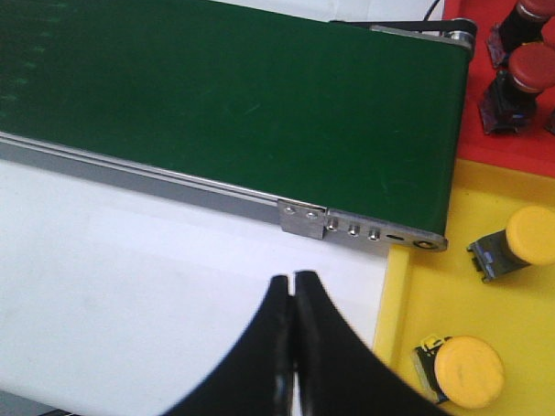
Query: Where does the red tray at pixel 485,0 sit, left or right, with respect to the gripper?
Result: right
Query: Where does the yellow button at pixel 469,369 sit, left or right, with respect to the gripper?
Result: right
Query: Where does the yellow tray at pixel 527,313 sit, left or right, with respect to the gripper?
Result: right
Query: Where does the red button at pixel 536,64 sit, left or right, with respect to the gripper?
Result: right
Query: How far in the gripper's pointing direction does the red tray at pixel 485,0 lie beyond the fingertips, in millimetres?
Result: 382 mm
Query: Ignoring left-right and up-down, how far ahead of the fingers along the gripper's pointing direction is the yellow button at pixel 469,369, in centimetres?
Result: 10.4 cm
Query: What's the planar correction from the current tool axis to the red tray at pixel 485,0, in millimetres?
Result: right: 185 mm, then up: 85 mm
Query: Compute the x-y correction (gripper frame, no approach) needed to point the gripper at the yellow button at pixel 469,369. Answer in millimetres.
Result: right: 96 mm, then down: 114 mm
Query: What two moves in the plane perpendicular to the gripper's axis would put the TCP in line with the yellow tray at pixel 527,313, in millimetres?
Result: right: 170 mm, then down: 134 mm
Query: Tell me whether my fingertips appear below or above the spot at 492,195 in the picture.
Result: below
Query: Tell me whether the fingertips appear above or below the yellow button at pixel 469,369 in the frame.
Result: above
